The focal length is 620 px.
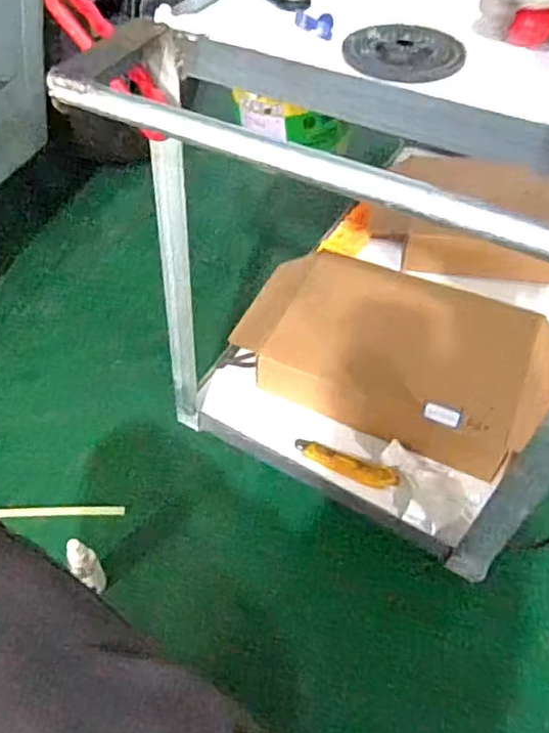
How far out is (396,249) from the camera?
121.6cm

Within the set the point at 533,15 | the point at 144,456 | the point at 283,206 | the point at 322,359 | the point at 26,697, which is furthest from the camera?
the point at 283,206

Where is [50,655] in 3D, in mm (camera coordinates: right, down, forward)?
(-162, 208, 446)

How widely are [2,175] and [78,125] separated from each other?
0.23 m

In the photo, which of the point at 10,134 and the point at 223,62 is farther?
the point at 10,134

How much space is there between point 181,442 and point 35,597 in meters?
0.57

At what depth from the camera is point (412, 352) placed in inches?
37.11

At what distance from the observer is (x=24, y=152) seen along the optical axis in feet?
3.87

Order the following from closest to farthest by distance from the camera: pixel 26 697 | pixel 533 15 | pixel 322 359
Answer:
pixel 26 697 < pixel 533 15 < pixel 322 359

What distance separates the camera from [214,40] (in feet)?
1.65

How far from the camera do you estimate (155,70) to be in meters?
0.54

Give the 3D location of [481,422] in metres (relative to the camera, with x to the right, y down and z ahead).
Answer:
(0.277, 0.074, 0.880)

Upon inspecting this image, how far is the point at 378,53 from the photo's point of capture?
1.660 ft

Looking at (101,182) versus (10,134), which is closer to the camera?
(10,134)

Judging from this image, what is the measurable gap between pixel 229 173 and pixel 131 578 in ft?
2.69

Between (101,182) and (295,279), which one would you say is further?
(101,182)

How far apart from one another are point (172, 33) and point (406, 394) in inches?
23.20

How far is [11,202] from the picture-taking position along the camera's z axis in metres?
1.26

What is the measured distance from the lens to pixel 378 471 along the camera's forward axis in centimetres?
88.2

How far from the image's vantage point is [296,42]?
1.694 ft

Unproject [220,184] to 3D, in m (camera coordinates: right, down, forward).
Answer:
(-0.117, -0.388, 1.311)

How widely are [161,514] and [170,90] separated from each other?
680 millimetres

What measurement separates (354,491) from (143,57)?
60.4 cm
